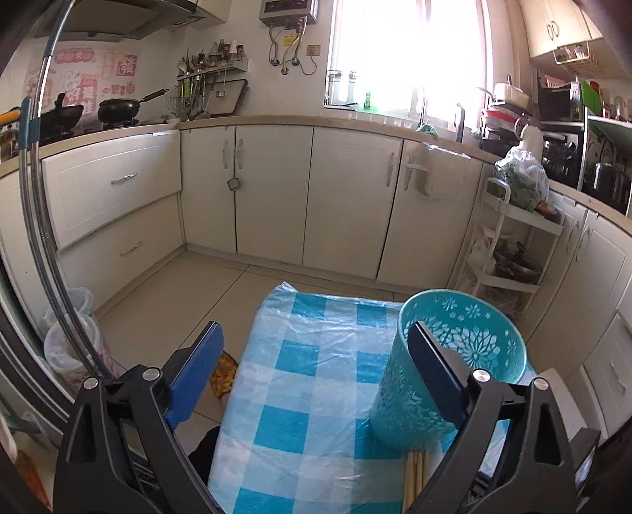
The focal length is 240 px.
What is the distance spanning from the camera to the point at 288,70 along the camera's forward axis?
4.011 feet

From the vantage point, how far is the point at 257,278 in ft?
3.994

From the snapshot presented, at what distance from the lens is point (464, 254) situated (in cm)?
95.5

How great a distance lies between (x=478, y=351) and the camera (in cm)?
20.4

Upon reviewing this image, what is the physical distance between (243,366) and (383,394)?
18.8cm

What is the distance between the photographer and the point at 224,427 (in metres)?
0.213

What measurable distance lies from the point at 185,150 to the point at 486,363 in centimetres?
138.3

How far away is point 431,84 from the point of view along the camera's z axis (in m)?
1.119

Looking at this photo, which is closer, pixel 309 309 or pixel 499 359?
pixel 499 359

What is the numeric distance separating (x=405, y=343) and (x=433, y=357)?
83 mm

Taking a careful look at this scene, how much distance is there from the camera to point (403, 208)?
3.169 ft

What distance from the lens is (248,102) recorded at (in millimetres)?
1351

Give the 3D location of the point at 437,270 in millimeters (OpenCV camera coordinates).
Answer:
(591, 64, 1060)

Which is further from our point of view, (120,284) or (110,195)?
(120,284)

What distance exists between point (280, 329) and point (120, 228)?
3.090 feet

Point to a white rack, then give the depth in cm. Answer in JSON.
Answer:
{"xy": [509, 253], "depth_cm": 78.3}

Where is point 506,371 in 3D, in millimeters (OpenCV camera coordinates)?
(179, 107, 153)
